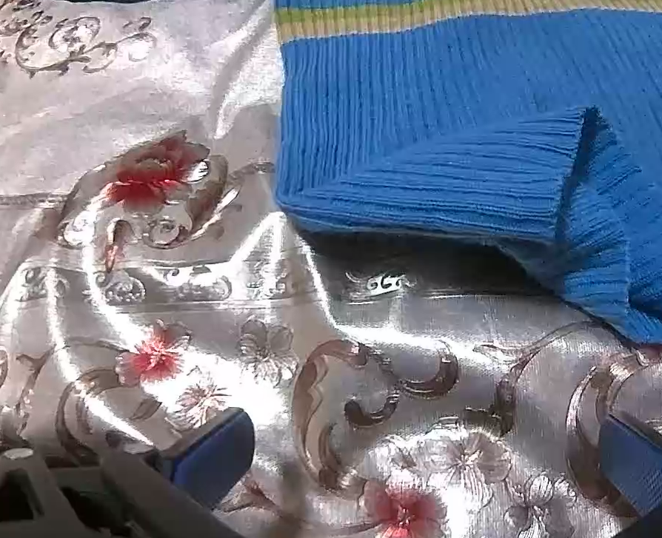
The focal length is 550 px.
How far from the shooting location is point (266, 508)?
0.17 meters

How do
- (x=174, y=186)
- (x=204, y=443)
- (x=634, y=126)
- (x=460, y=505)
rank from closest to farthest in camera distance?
(x=204, y=443) → (x=460, y=505) → (x=634, y=126) → (x=174, y=186)

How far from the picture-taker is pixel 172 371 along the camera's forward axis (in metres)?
0.19

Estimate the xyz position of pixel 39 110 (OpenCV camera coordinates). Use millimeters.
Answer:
(-171, -90, 276)

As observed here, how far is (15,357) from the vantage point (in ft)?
0.64

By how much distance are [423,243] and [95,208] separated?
0.475 ft

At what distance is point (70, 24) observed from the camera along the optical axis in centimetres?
31.4

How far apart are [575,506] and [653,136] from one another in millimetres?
152

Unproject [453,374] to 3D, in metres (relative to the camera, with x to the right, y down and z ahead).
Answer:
(0.037, 0.033, 0.165)

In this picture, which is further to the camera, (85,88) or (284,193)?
(85,88)

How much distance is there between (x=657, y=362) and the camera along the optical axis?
150mm

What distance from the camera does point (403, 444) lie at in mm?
165

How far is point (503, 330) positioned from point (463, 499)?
5.5cm

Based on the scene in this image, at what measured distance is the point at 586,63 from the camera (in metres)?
0.22

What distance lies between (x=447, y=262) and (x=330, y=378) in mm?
55

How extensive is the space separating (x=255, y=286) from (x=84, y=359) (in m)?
0.07

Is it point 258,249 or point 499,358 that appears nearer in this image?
point 499,358

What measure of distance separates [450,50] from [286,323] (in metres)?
0.15

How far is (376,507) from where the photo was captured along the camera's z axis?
0.523ft

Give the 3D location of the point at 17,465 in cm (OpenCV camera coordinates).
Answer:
(-5.9, 3.4, 8.5)

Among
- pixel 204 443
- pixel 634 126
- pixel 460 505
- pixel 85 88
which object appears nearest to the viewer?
pixel 204 443

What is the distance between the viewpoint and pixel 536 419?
6.08 inches
